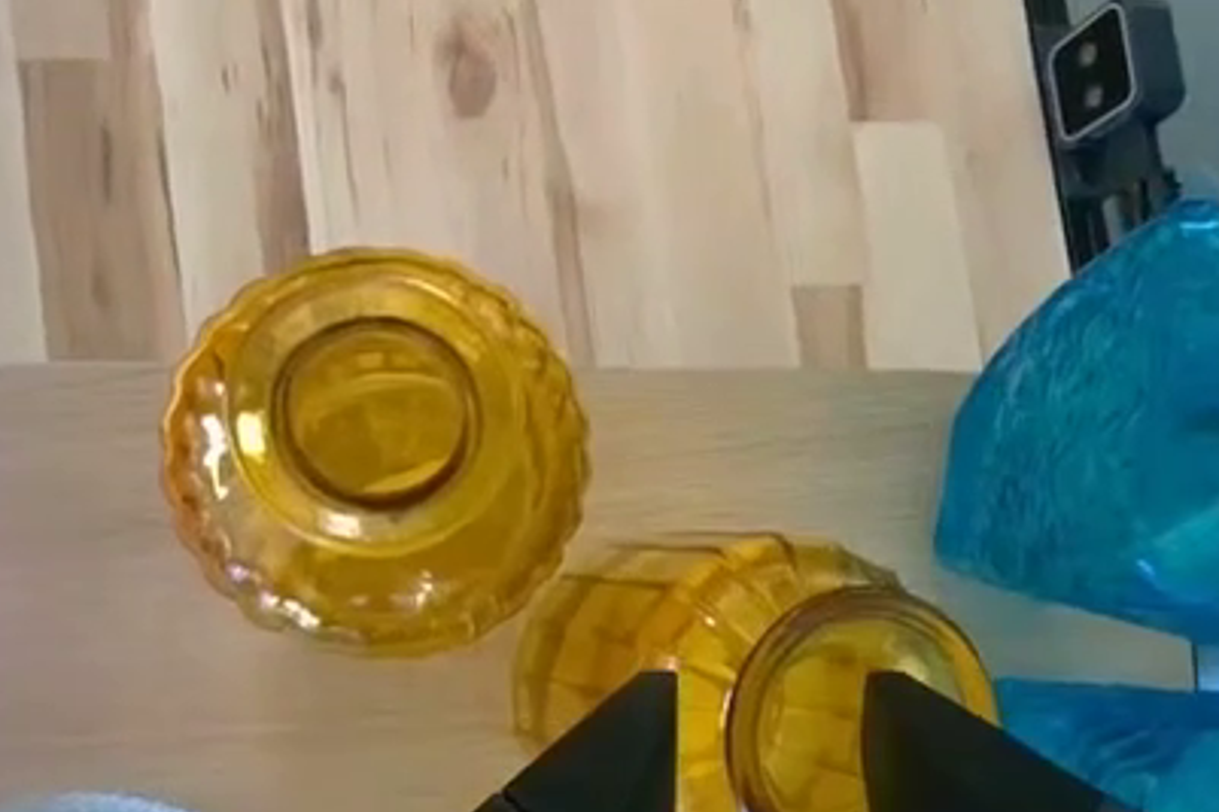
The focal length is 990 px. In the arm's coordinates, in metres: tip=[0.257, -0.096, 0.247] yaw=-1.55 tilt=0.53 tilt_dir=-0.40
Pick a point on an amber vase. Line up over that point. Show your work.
Amber vase: pixel (718, 646)
Where the gripper would land: (778, 714)
Offset right in the picture ≈ -0.005 m
Offset up in the picture ≈ 0.008 m
Picture right, in the arm's axes = (cos(yaw), sin(yaw)) = (cos(-1.55), sin(-1.55)) = (0.021, -1.000)
Picture up, in the arm's axes = (-sin(yaw), cos(yaw)) = (1.000, 0.021)
Move = offset right × picture right + offset up × picture up = -0.005 × (0.021, -1.000) + 0.008 × (1.000, 0.021) = (0.008, 0.005) m
New position = tip + move = (0.257, -0.096) + (0.008, 0.005) = (0.265, -0.091) m
Length of the move = √(0.008² + 0.005²) = 0.009 m
Lined up to begin with (within 0.02 m)? 0.009 < 0.02, so yes
